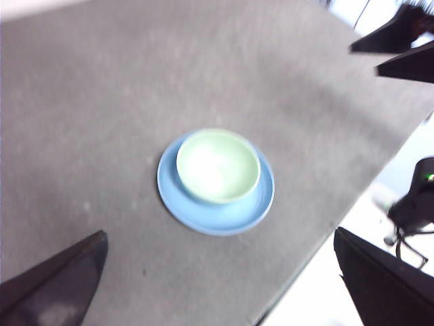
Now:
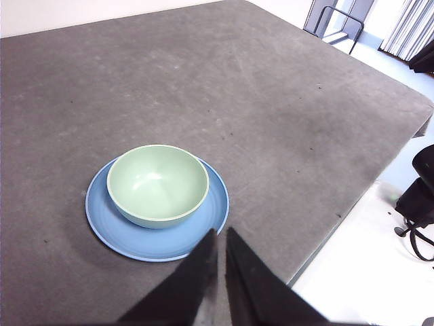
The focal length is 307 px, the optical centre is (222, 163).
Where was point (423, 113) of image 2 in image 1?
[428, 106]
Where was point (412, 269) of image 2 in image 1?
hidden
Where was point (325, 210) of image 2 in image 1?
[318, 218]
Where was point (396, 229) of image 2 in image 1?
[385, 239]
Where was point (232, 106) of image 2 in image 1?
[233, 101]
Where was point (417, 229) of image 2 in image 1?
[405, 239]
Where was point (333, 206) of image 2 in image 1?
[326, 215]
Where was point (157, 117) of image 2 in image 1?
[157, 116]
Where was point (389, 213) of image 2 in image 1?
[381, 221]
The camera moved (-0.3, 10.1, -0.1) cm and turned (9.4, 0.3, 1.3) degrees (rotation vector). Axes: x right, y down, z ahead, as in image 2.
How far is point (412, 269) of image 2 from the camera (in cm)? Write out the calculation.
Same point in image 1: hidden, so can't triangulate
Estimated depth ≈ 46.8 cm
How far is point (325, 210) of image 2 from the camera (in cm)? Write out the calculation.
Same point in image 1: (318, 218)
Lens distortion: small
Corrected for the turn = (318, 218) rotated by (-9.4, -0.3, -1.3) degrees = (322, 270)
Disparity in y = 270 - 210 = 60 px
Pixels from centre = 270 - 163 = 107 px
Depth = (focal length × move down - pixels from centre × move ahead) / disparity = (307 × 10.1 - 107 × (-0.1)) / 60 = (3100.7 - (-10.7)) / 60 = 3111.4 / 60 = 51.9 cm
